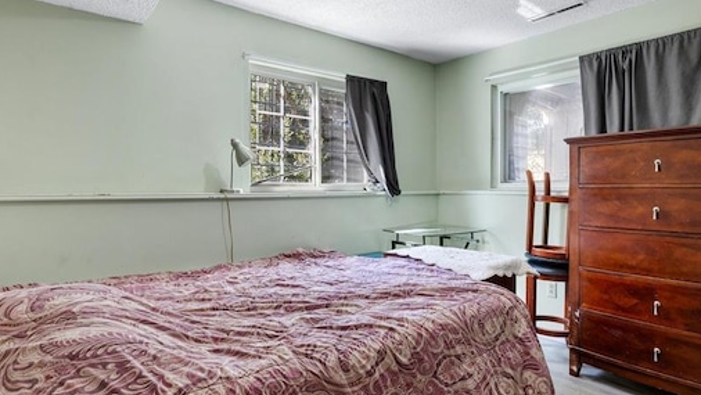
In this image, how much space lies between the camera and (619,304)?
226cm

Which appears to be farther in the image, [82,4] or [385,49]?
[385,49]

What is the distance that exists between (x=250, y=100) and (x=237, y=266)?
1204 millimetres

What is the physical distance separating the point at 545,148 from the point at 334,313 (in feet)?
8.93

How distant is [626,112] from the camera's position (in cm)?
281

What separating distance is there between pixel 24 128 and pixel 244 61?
135 centimetres

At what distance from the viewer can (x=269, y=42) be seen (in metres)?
3.02

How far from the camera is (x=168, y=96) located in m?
2.58

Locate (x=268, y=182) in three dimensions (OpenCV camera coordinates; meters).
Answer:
(-0.62, -0.11, 3.09)

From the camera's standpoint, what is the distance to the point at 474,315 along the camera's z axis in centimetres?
166

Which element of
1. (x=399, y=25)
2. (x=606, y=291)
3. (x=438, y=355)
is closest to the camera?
(x=438, y=355)

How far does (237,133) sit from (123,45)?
32.8 inches

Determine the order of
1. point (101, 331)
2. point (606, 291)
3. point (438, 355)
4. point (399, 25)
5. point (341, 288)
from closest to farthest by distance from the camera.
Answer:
point (101, 331)
point (438, 355)
point (341, 288)
point (606, 291)
point (399, 25)

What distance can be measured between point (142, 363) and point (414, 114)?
3415mm

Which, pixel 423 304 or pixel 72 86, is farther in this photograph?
pixel 72 86

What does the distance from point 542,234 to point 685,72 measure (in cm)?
142

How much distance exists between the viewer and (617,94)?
112 inches

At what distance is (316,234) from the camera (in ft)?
10.5

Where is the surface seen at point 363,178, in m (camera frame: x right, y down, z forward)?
(0.12, -0.17, 3.69)

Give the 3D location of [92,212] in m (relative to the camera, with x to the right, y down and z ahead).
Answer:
(-1.42, 0.08, 2.29)

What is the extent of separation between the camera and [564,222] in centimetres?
319

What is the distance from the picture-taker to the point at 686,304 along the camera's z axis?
2.02 meters

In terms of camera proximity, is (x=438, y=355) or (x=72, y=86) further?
(x=72, y=86)
